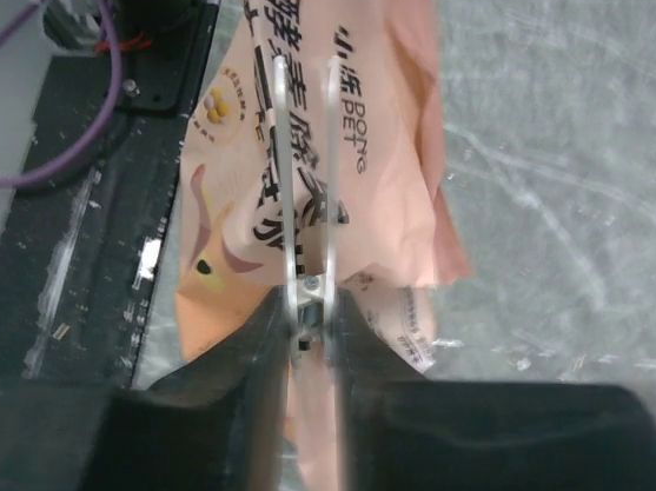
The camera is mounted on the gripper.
Say the depth of point (581, 45).
15.3 in
Distance of point (203, 320) relative to point (393, 38)?
6.6 in
How far into the scene is point (317, 257), counting from the camera?
6.4 in
Distance, point (581, 45) to point (151, 355)?
16.6 in
point (94, 378) vs point (393, 38), which is further away
Point (94, 378)
Is the camera more than 7.7 in away from point (151, 355)? Write 1 for yes and 0 for no.
1
Checking: how far is point (203, 320) from my camera right now?
9.1 in
depth from camera for point (452, 124)
14.4 in
